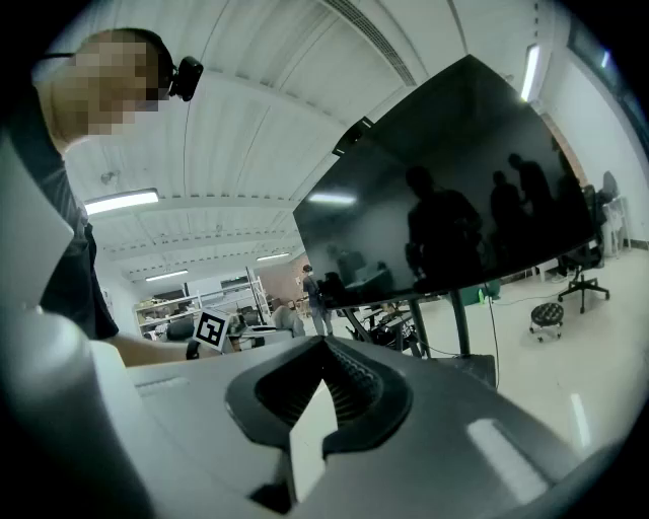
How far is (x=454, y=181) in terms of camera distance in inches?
14.38

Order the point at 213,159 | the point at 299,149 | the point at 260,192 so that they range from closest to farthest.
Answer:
1. the point at 213,159
2. the point at 299,149
3. the point at 260,192

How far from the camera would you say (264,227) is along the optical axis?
386.0cm

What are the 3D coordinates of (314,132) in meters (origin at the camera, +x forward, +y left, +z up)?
(1.761, 0.138, 1.776)

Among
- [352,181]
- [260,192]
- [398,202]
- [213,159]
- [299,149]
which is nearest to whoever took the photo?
[398,202]

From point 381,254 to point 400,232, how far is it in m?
0.120

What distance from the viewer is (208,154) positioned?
1447mm

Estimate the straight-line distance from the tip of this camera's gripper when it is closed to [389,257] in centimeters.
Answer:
55.5

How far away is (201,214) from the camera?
2400 millimetres

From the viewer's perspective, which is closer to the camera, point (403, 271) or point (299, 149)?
point (403, 271)

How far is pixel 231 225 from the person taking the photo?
3184 mm

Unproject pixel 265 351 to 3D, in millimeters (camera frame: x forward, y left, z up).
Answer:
(79, 35, -53)

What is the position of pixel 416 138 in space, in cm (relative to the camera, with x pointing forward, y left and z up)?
(41.1, -32.3, 43.3)

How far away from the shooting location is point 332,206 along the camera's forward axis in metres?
0.766

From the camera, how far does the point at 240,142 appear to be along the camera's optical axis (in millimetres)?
1510

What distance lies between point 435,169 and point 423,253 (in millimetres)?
291

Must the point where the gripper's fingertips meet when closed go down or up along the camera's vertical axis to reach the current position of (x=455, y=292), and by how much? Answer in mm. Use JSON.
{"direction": "down", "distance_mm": 81}

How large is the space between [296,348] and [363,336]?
1.242 metres

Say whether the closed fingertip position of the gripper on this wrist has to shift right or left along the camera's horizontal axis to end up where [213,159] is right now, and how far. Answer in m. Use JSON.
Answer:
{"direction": "left", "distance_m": 1.464}

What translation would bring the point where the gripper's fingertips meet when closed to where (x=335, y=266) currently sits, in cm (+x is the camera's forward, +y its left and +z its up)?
(72.2, -6.3, 2.3)

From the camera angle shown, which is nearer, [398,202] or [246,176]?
[398,202]

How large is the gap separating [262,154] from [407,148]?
2.116m

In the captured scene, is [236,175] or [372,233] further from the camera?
[236,175]

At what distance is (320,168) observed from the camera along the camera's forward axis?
8.261 ft

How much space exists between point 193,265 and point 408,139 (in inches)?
223.77

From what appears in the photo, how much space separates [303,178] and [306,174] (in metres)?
0.112

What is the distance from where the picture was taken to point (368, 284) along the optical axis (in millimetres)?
688
